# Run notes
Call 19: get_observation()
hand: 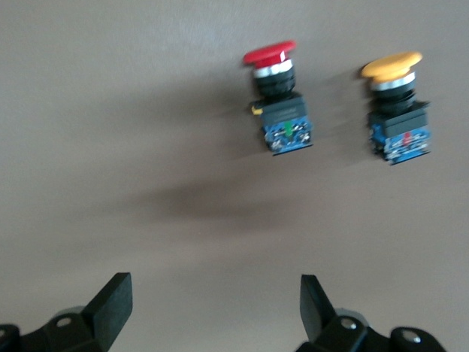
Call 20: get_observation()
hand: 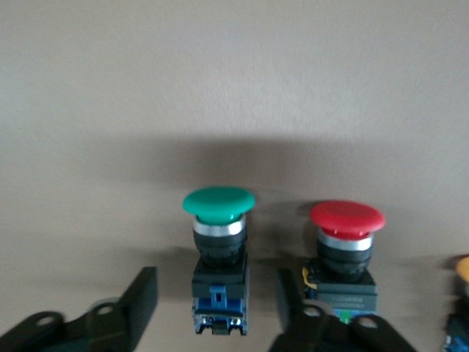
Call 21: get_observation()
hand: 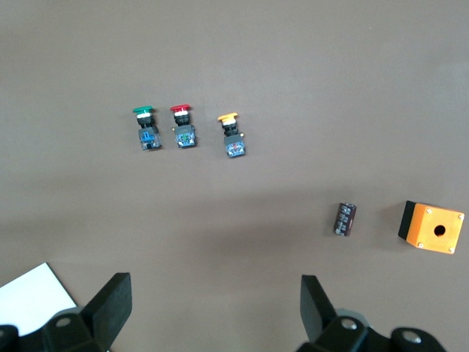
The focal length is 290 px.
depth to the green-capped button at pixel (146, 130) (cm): 54.8
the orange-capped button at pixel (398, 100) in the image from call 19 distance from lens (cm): 22.0
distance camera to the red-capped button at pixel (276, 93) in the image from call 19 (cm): 21.2
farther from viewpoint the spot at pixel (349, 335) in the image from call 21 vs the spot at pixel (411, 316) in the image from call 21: spot at pixel (411, 316) in the image from call 21
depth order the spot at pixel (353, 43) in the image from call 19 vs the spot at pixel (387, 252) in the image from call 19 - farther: spot at pixel (387, 252) in the image from call 19
